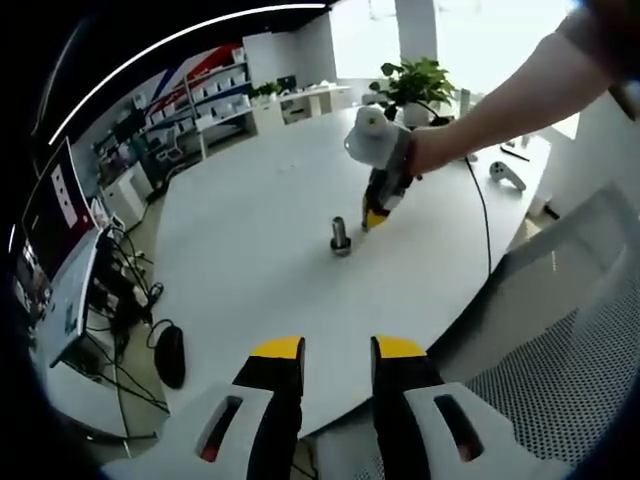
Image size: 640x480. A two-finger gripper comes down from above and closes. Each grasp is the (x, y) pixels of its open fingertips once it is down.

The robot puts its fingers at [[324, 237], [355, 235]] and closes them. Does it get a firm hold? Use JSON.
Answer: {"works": true}

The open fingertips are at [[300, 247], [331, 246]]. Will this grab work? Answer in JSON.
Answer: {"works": false, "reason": "misses"}

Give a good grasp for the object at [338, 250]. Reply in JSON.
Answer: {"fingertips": [[329, 236], [350, 233]]}

